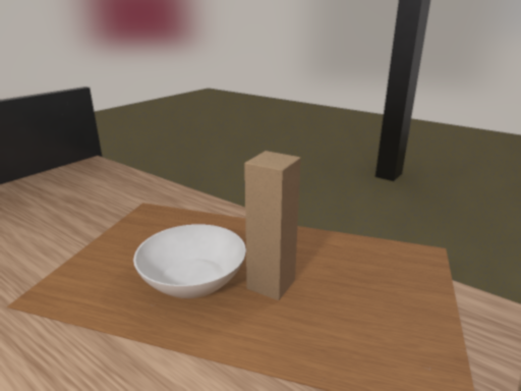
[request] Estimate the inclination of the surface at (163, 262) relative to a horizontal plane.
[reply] 47°
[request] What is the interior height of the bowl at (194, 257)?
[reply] 4 cm
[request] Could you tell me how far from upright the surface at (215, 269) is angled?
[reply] 88°
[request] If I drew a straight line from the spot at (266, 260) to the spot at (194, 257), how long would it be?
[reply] 15 cm
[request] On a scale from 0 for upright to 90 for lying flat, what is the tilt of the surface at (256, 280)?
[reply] 0°
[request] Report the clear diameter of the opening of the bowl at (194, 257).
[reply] 15 cm
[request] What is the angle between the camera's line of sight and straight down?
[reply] 65°
